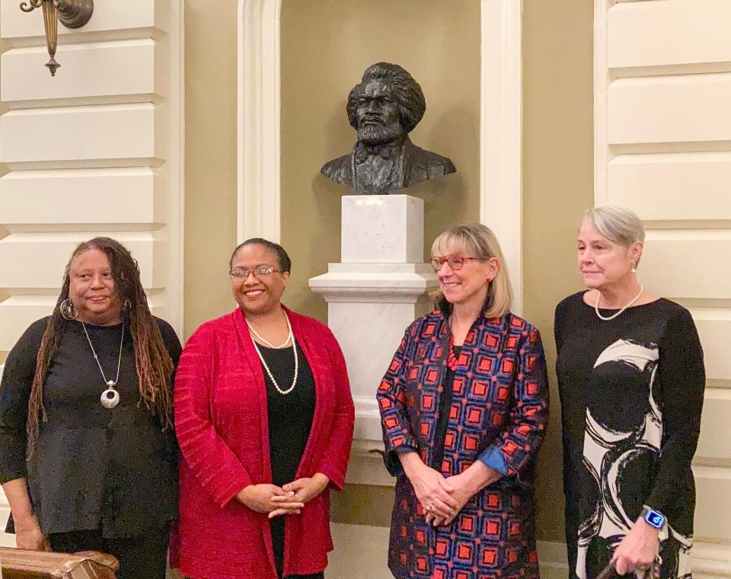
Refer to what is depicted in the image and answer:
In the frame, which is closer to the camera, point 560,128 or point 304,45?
point 560,128

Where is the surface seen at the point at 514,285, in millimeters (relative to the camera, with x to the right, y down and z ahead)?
(543, -15, 3154)

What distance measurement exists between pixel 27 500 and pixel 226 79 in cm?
182

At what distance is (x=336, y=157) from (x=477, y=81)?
2.15 ft

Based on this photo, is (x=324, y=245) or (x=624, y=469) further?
(x=324, y=245)

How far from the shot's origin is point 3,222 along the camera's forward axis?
375 cm

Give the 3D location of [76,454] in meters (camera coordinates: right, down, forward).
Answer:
(-0.88, 0.50, 2.65)

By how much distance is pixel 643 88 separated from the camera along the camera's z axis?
9.76 ft

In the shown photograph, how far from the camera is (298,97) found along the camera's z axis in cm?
371

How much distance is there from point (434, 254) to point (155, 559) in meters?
1.33

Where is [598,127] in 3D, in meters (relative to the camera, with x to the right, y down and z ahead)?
(0.82, -0.57, 3.05)

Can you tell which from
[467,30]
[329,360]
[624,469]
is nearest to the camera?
[624,469]

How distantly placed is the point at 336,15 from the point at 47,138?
1.33 meters

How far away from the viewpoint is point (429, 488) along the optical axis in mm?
2586

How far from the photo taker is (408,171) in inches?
130

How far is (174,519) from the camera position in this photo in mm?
2812

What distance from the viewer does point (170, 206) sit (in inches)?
142

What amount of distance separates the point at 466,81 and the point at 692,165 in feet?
3.28

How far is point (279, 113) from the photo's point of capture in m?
3.54

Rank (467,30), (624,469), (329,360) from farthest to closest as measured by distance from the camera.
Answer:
1. (467,30)
2. (329,360)
3. (624,469)

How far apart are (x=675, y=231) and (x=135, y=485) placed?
1973 mm

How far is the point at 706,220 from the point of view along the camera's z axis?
2918mm

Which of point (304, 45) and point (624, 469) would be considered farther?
point (304, 45)
